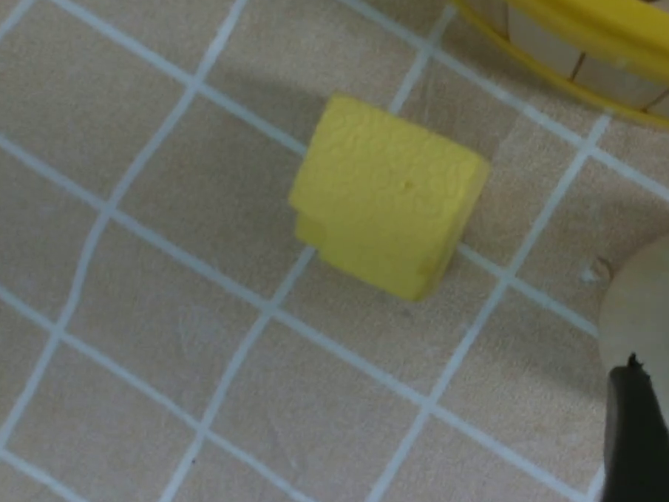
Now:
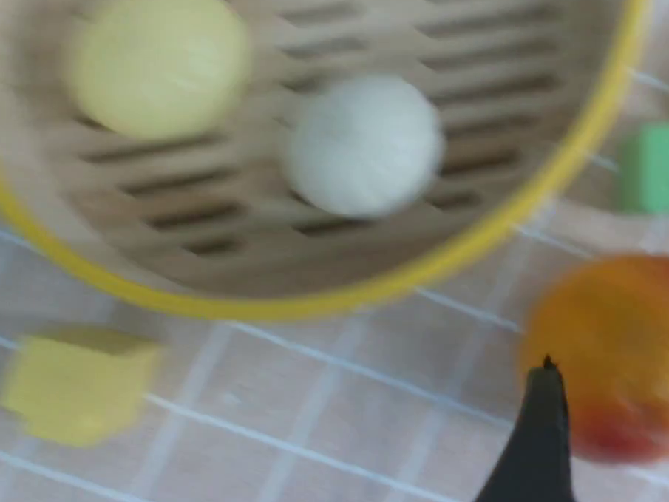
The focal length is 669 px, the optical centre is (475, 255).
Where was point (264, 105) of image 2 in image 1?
out of view
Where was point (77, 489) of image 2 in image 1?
[312, 336]
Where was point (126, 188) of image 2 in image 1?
out of view
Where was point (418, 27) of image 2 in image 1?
out of view
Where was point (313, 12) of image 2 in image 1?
out of view
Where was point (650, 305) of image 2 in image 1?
out of view
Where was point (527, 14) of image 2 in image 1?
out of view
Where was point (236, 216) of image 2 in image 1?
out of view
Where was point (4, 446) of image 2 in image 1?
[215, 255]
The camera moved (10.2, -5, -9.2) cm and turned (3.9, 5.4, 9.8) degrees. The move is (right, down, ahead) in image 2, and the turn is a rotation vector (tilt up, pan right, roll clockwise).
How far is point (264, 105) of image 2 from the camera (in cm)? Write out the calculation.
Same point in image 1: out of view, so can't triangulate
Estimated depth ≈ 25.5 cm
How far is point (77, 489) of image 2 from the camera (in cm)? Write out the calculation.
Same point in image 1: (312, 336)
Lens distortion: small
Corrected for the turn = (312, 336) rotated by (-3.9, -5.4, -9.8) degrees = (262, 419)
Parallax in x = 262 - 77 = 185 px
Pixels from centre = 262 - 475 = -213 px
Depth = (focal length * move right - pixels from centre * move ahead) / parallax = (669 * 10.2 - (-213) * (-9.2)) / 185 = (6823.8 - 1959.6) / 185 = 4864.2 / 185 = 26.3 cm
